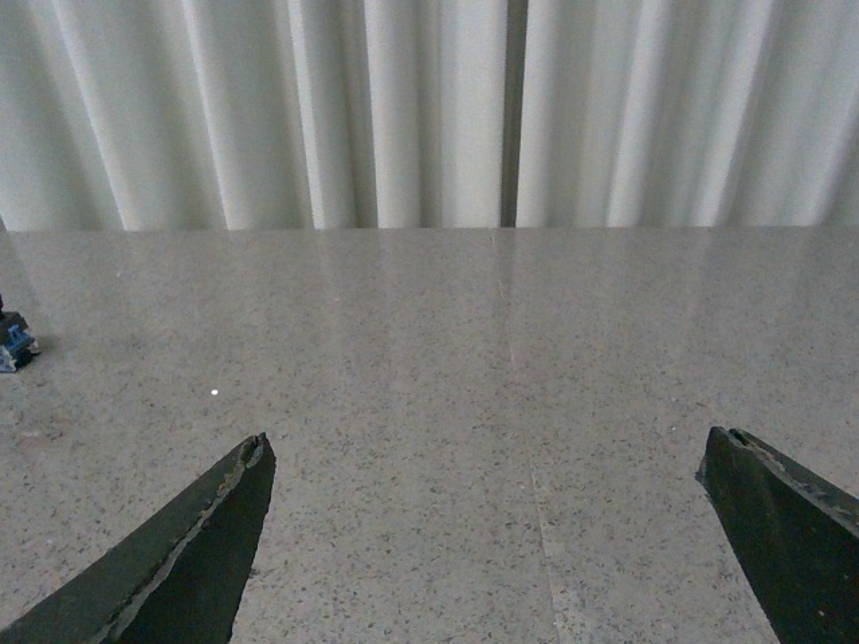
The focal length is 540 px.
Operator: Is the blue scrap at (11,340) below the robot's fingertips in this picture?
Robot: No.
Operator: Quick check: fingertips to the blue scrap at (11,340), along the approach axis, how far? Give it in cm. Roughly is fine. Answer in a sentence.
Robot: Along where the gripper points, the separation between its tips and the blue scrap at (11,340) is 27 cm.
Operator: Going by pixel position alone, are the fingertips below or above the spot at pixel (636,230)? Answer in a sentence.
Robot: In the camera image, the fingertips are below the spot at pixel (636,230).
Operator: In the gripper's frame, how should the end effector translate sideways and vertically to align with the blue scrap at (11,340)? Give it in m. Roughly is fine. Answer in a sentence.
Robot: The alignment correction needed for the blue scrap at (11,340) in the gripper frame is 0.33 m left and 0.14 m down.
